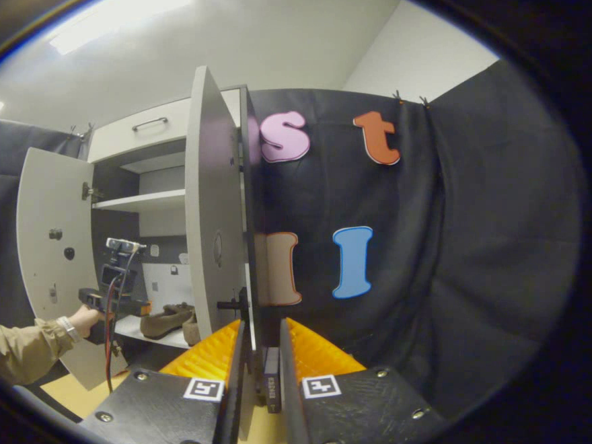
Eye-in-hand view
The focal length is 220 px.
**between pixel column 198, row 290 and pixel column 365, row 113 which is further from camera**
pixel column 365, row 113

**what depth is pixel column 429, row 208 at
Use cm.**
76.4 cm

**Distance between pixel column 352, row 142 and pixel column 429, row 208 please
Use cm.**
42.4 cm

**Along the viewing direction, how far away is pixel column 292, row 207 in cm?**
72.8 cm

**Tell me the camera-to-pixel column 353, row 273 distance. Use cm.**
75.3 cm

